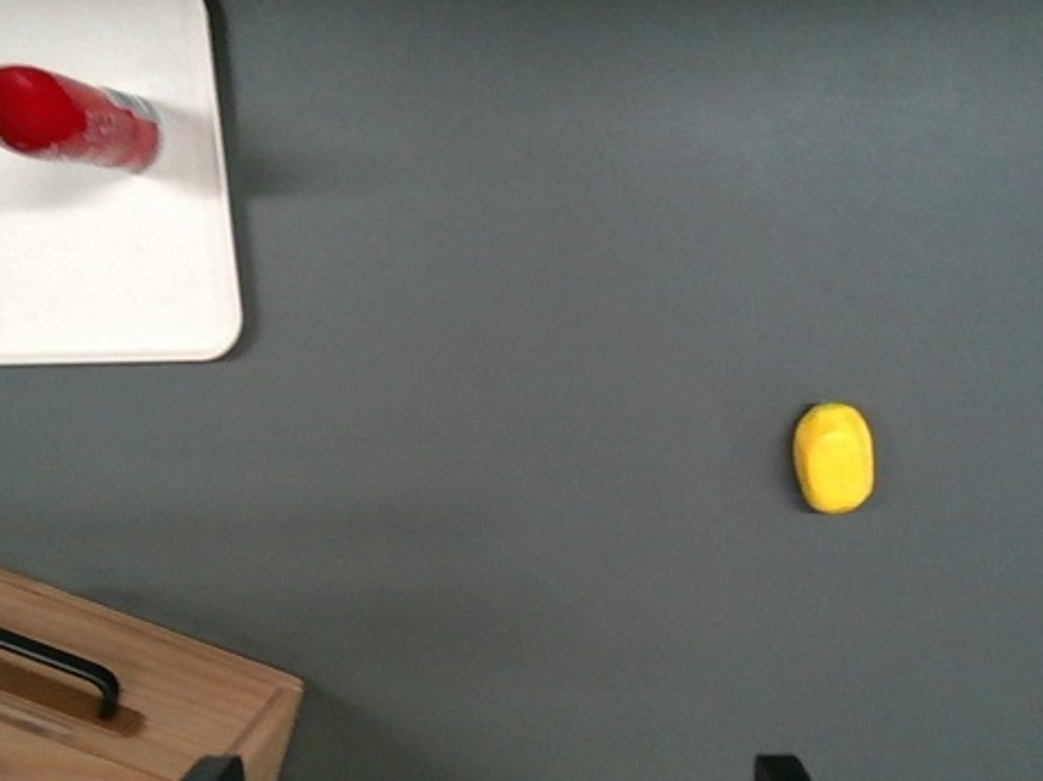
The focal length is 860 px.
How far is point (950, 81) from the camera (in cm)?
56.1
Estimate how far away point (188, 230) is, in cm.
61.4
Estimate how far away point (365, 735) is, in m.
0.716
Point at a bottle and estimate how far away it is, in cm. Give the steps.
Pixel: (50, 117)
Opposite edges: (19, 150), (43, 71)
Size in the image = √((43 - 19)² + (150 - 71)²) = 83 px
Real size ≈ 4.6 cm
Distance = focal length · real size / size in the image = 860 · 4.6 / 83 = 47.7 cm
